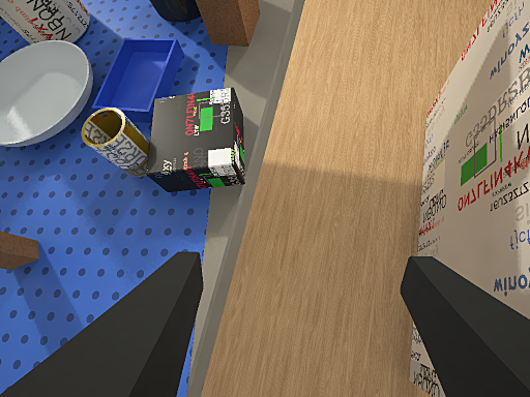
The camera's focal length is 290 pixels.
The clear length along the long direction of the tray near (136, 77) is 2.8 in.
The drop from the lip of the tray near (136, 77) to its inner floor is 0.5 in.
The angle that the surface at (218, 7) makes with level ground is 90 degrees.
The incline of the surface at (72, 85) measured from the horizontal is 0 degrees.
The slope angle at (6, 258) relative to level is 90 degrees.
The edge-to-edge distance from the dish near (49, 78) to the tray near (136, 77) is 0.4 in.
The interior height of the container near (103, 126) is 1.5 in.
